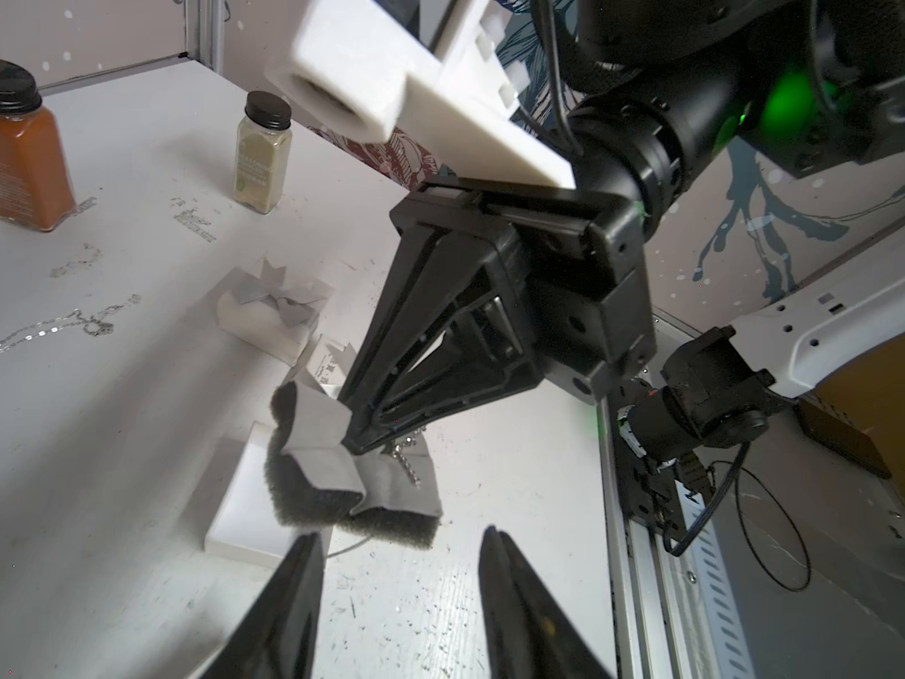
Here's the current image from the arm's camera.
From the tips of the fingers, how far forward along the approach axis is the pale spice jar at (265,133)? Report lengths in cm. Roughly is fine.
Still 35 centimetres.
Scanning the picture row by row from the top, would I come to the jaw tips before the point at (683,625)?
Yes.
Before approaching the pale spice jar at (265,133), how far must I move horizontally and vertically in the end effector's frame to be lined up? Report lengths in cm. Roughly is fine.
The gripper should go 13 centimetres to the left and 8 centimetres up.
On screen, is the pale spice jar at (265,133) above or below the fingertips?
In the image, the pale spice jar at (265,133) is above the fingertips.
